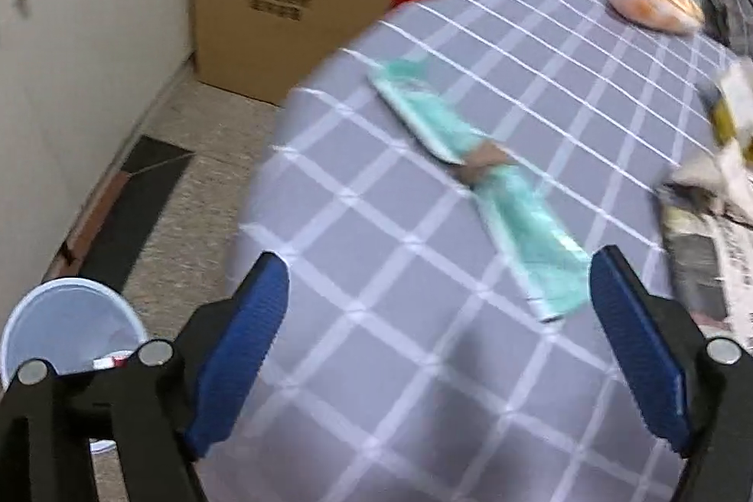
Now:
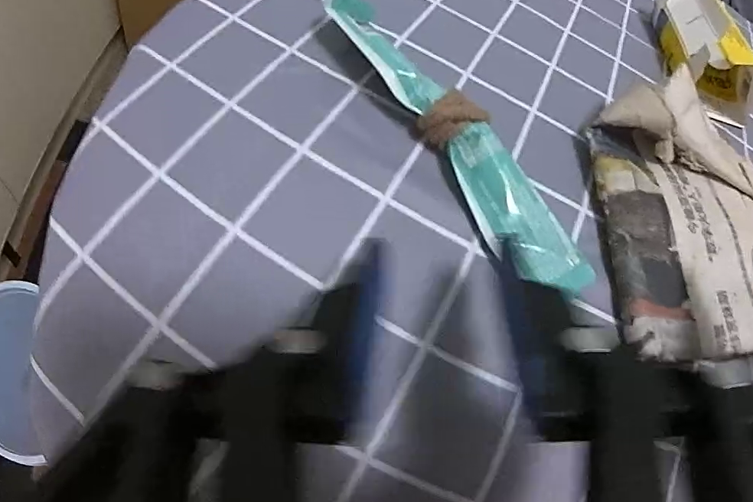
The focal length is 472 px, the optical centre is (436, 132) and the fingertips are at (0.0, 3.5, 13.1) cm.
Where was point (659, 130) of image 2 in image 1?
[713, 189]
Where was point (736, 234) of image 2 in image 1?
out of view
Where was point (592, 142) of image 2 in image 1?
[662, 196]
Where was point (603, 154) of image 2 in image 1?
[670, 205]
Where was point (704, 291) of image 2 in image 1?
[740, 311]
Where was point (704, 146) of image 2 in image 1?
[746, 204]
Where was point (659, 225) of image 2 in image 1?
[709, 260]
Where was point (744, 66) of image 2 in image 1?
out of view
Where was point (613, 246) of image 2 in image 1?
[676, 273]
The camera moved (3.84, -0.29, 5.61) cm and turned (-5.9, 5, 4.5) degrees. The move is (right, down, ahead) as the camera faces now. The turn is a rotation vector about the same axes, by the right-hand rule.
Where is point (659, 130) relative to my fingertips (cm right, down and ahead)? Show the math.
In image 1: (713, 189)
Lens distortion: too large to triangulate
Depth by eye ≈ 18.4 cm
Right of the camera ≈ 9.4 cm
Down from the camera ≈ -0.1 cm
Offset = (right, down, depth) − fingertips = (9.4, -0.1, 18.4) − (0.0, 3.5, 13.1) = (9.4, -3.6, 5.3) cm
Is that point where the fingertips would close? no
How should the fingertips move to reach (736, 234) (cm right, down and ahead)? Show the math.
In image 1: out of view, so can't triangulate
Depth by eye ≈ 17.2 cm
Right of the camera ≈ 13.1 cm
Down from the camera ≈ 4.4 cm
Offset = (right, down, depth) − fingertips = (13.1, 4.4, 17.2) − (0.0, 3.5, 13.1) = (13.1, 0.9, 4.1) cm
Is that point where the fingertips would close? no
